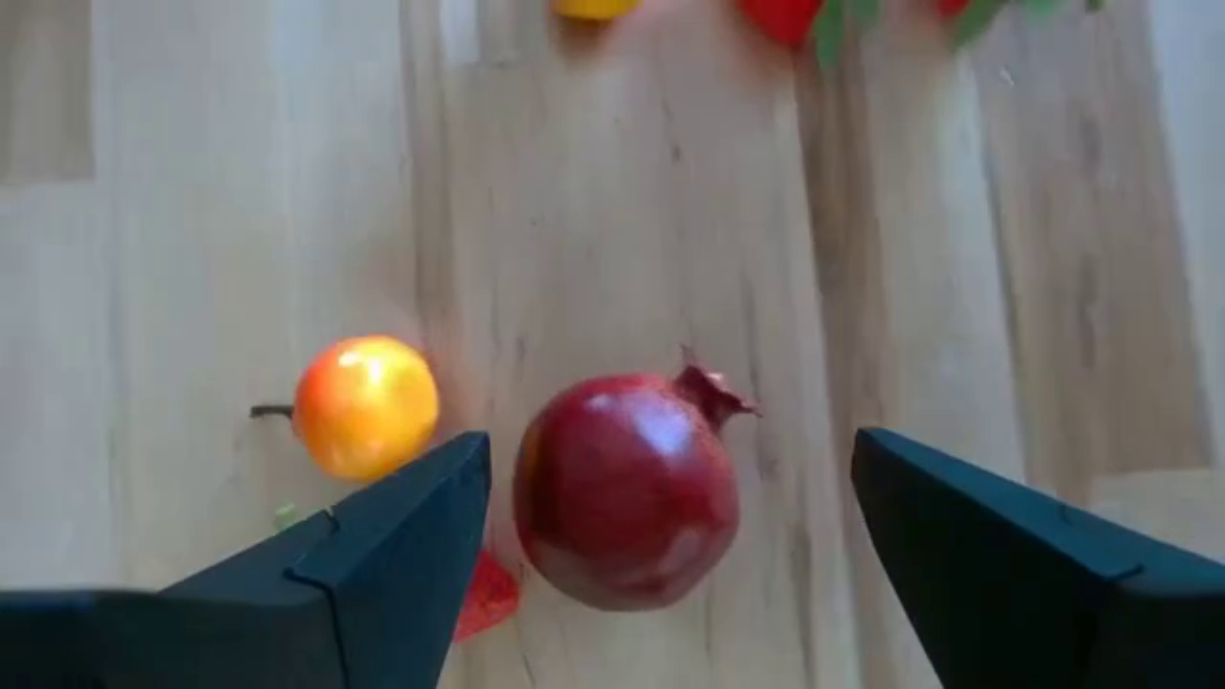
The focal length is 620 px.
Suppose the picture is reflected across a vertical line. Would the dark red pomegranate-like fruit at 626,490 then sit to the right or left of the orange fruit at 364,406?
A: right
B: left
B: left

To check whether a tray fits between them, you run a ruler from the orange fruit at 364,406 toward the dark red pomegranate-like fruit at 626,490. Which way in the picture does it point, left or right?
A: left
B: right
B: right

